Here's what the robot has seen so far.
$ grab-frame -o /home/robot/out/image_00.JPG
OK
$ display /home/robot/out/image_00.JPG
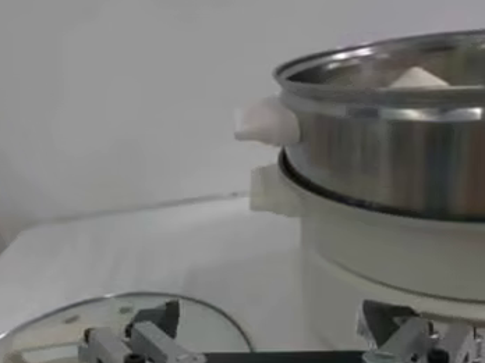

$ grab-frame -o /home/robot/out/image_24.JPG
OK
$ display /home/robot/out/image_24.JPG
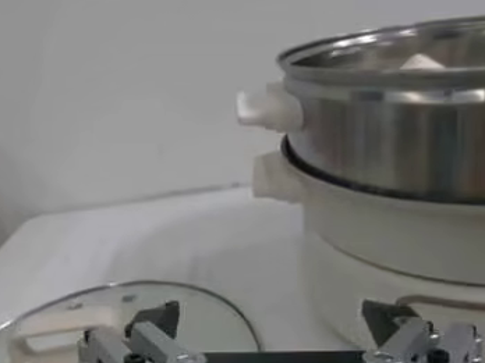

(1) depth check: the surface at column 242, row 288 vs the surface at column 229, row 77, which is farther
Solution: the surface at column 229, row 77
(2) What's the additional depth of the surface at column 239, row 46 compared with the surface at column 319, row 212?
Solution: about 30.4 centimeters
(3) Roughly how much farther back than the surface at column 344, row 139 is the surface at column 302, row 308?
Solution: about 13.0 centimeters
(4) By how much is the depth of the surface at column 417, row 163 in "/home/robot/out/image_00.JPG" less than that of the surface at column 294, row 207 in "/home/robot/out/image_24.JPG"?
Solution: 35.9 centimeters
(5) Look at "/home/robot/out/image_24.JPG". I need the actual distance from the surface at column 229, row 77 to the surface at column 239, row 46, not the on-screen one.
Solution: about 4.3 centimeters
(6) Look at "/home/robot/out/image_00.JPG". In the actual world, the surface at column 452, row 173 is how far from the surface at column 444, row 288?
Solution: about 7.7 centimeters
